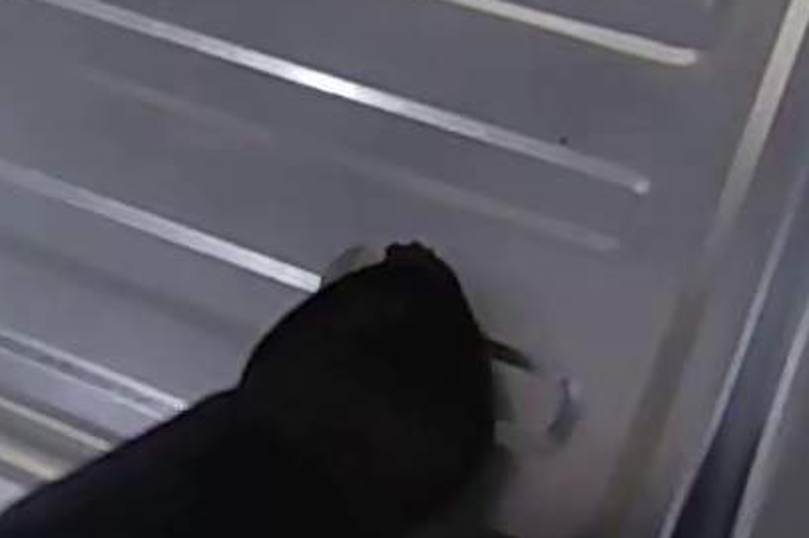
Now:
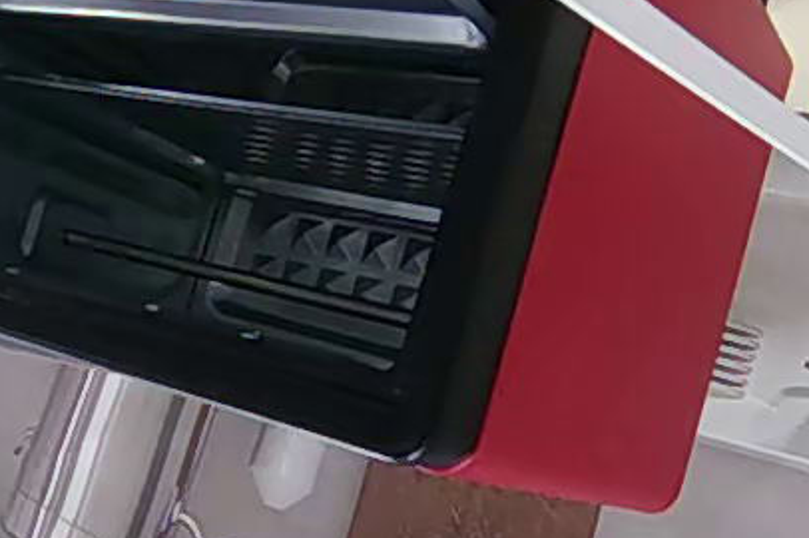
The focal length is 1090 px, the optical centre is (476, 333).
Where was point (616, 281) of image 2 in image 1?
hidden
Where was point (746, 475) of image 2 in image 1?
hidden
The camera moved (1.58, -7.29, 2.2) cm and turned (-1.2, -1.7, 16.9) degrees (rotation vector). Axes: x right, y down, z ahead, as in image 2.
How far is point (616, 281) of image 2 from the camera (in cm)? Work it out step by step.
Same point in image 1: hidden, so can't triangulate
Estimated depth ≈ 29.2 cm
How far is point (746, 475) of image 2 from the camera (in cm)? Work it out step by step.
Same point in image 1: hidden, so can't triangulate
Estimated depth ≈ 51.6 cm
